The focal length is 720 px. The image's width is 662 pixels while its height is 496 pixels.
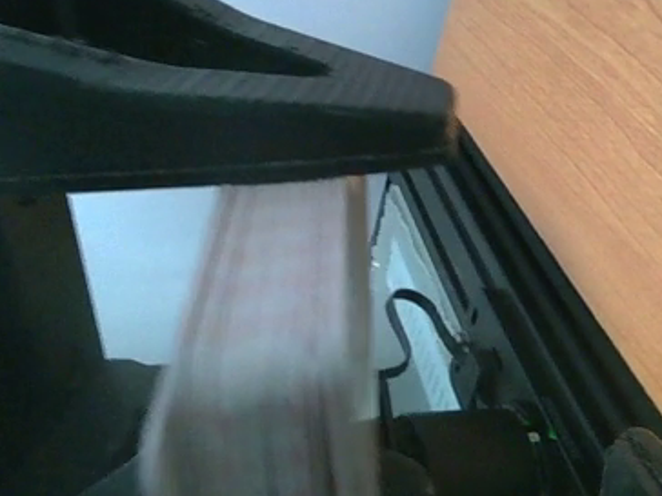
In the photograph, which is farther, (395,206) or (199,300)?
(395,206)

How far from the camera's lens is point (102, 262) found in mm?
610

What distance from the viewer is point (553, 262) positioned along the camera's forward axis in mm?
317

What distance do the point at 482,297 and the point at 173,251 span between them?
0.323m

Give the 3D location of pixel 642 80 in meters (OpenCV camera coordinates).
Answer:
(0.116, -0.062, 0.252)

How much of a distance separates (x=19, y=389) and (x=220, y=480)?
0.321ft

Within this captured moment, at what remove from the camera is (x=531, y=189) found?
1.086 ft

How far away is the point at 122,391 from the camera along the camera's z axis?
0.149 meters

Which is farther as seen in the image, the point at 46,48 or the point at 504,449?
the point at 504,449

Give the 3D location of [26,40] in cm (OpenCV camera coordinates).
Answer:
(-2.9, -2.0, 7.1)

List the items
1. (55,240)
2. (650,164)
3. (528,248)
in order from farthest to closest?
1. (528,248)
2. (650,164)
3. (55,240)

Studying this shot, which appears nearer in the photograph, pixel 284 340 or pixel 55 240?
pixel 284 340

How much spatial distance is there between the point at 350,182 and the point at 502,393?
0.283 metres

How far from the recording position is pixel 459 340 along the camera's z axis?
397 millimetres

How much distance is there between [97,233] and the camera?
59.2 centimetres

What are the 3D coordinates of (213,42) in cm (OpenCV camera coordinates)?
(-1.5, -2.7, 9.5)

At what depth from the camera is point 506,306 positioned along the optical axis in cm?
35.2

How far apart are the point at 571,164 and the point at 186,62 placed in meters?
0.234

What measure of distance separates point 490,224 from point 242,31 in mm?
305

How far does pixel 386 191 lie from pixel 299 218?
1.620ft

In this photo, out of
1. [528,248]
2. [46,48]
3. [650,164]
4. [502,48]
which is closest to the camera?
[46,48]

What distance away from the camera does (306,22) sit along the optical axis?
49.1cm

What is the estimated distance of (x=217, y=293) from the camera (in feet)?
0.186
